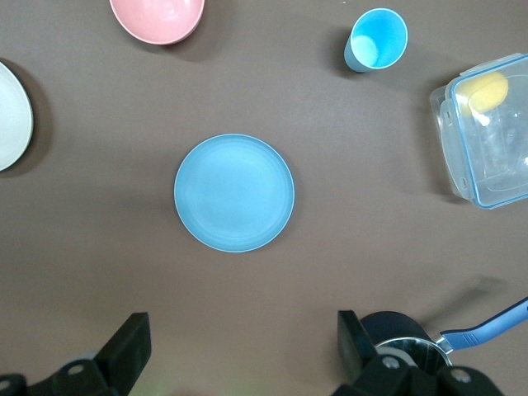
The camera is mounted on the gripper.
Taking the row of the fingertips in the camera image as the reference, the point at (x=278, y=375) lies below it.
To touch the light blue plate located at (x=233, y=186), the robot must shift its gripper 4.0 cm to the left, 3.8 cm up and 39.0 cm forward.
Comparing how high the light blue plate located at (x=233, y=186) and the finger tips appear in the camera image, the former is higher.
